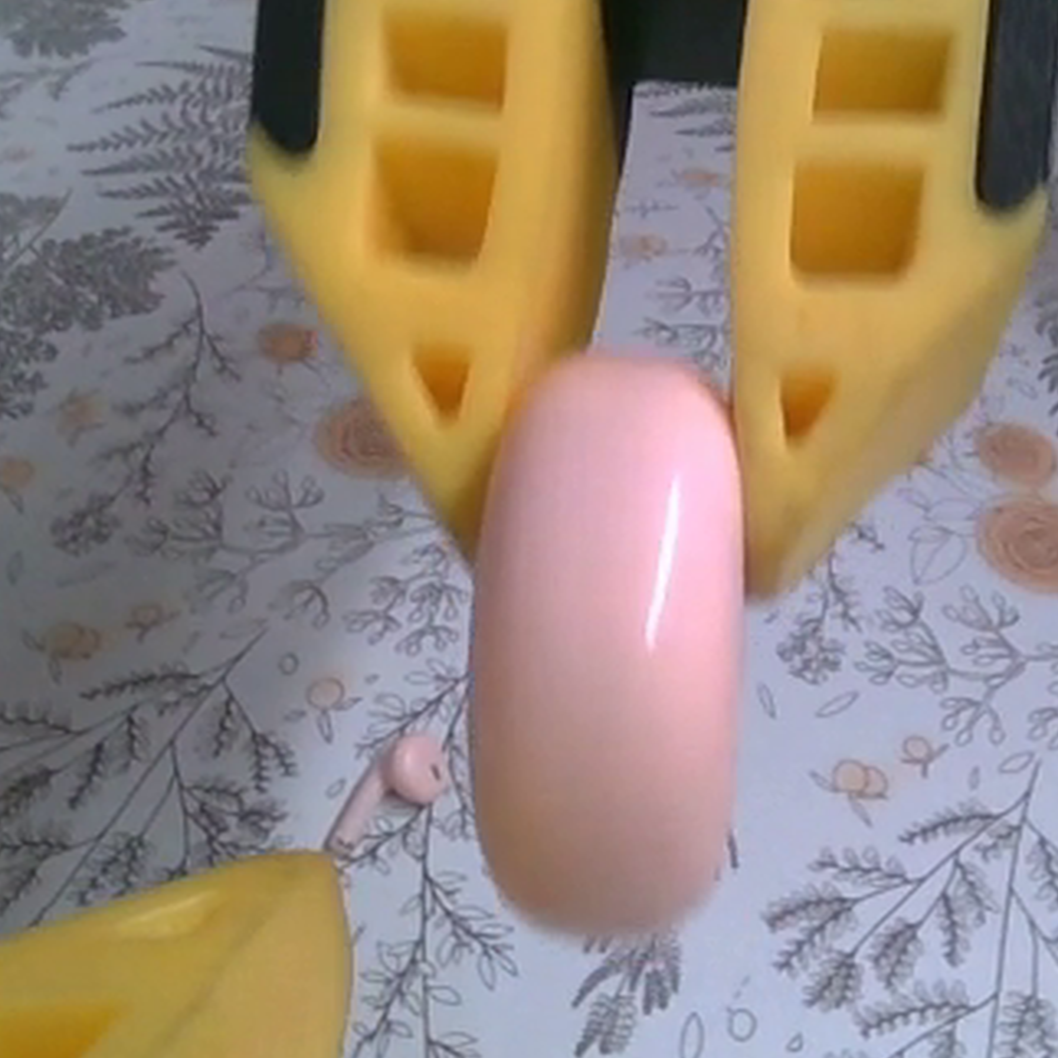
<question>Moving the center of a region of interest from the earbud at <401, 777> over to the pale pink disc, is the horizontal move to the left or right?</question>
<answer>right</answer>
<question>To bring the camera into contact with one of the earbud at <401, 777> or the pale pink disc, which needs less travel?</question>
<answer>the pale pink disc</answer>
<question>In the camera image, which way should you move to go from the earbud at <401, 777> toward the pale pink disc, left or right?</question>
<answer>right</answer>
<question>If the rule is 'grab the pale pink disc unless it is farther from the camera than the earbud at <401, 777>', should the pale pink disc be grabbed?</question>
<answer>yes</answer>
